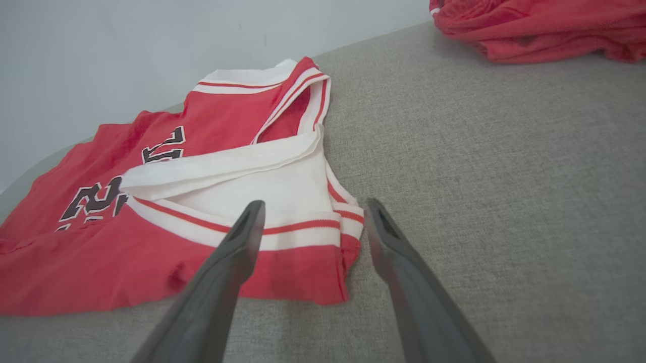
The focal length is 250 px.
**Question:** Work out which of the surface at (x=504, y=34) and the surface at (x=95, y=213) is closer to the camera. Return JSON.
**Answer:** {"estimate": "surface at (x=504, y=34)"}

**Question:** hey which is further back, the red jersey at (x=212, y=116) or the crumpled red garment at (x=535, y=25)
Return JSON.
**Answer:** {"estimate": "red jersey"}

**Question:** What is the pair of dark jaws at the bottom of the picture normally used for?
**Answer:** Gripping and holding objects

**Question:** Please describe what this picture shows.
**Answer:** A robot gripper is positioned over a grey surface on which a red and white garment with dark lettering lies partly folded, with another piece of red fabric at the upper right.

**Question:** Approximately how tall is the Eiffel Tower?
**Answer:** About 330 metres

**Question:** Tell me the distance from the viewpoint to the surface at (x=401, y=281). Answer in m. Return JSON.
**Answer:** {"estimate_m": 0.073}

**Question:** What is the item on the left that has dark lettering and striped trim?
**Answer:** It is a red and white garment, partly folded over.

